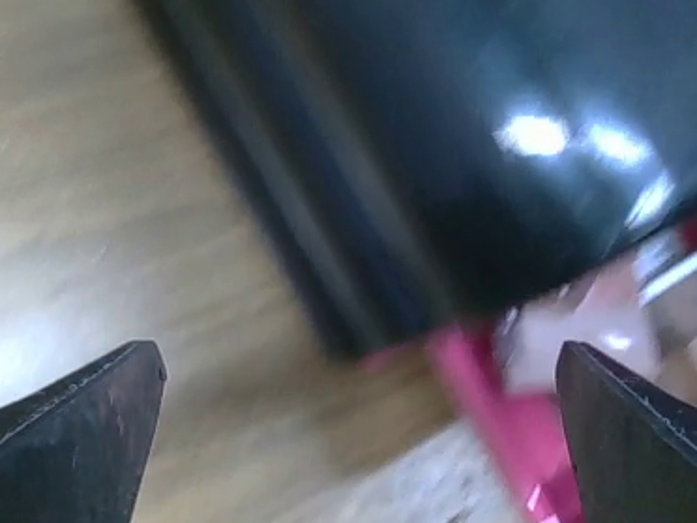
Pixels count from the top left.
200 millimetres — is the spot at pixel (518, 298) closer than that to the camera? yes
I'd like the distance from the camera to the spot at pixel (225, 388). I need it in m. 0.289 metres
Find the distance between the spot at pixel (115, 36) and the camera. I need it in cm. 30.0 centimetres
